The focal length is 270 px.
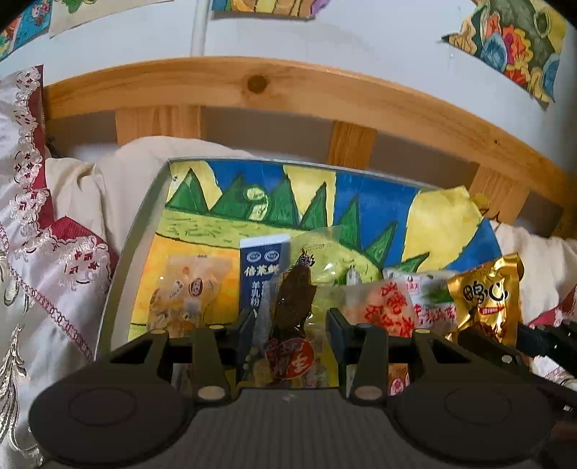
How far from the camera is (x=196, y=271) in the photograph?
199 millimetres

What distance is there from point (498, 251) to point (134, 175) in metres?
0.378

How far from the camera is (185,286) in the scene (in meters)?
0.183

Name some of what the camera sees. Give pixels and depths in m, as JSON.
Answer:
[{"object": "painted tray", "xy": [152, 202], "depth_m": 0.221}, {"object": "dark snack", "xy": [292, 307], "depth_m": 0.150}]

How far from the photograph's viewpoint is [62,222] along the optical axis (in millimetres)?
157

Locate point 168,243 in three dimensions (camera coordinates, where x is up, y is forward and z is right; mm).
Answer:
(6, 222, -109)

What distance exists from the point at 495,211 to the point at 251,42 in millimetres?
387

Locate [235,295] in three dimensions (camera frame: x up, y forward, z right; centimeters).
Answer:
(-3.5, 20.2, -4.2)

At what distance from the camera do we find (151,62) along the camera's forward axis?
0.206 metres

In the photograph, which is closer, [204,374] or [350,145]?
[204,374]

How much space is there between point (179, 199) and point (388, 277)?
0.209 meters

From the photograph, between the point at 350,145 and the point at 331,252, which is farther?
the point at 350,145

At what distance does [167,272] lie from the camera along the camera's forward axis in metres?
0.198

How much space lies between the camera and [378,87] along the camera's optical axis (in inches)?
8.49

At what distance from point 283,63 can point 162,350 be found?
10.00 inches

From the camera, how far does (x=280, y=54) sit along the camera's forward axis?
0.254 m

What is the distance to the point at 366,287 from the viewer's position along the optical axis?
0.173 metres

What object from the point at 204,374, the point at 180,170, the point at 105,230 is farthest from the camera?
the point at 180,170
